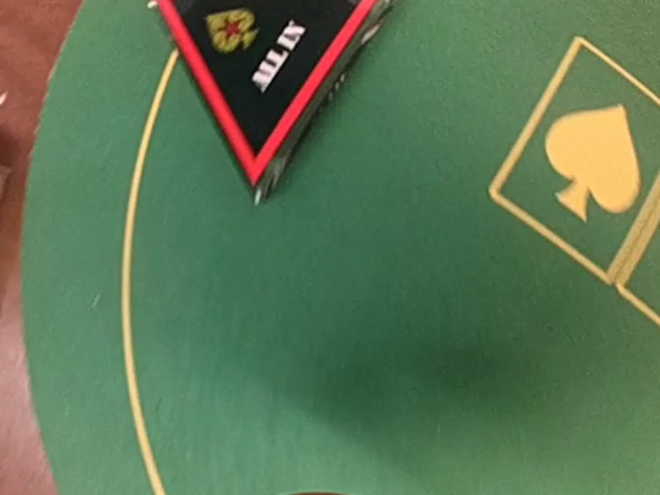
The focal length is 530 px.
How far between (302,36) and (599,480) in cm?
14.9

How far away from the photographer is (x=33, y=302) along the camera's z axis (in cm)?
13.9

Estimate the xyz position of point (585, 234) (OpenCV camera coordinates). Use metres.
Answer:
(0.069, -0.004, 0.134)

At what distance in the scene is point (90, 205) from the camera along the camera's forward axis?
13.8cm

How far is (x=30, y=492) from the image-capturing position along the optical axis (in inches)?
5.59

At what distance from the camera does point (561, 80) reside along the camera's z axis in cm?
13.4

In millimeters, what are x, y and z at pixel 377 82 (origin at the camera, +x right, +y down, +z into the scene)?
(13, -43, 136)

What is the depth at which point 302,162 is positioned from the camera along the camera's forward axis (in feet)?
0.447

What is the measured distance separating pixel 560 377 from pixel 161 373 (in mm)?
110

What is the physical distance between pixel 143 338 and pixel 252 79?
0.244 ft

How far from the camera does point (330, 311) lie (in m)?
0.136

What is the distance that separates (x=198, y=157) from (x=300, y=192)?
0.029 meters

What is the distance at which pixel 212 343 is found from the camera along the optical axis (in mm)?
137

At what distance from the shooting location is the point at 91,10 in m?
0.138

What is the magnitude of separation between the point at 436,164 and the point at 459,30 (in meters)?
0.038

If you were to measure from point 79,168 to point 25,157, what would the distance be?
2.1 cm

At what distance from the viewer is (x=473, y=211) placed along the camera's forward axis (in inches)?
5.32

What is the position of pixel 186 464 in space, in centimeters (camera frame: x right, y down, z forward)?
(-4.1, 6.1, 13.8)
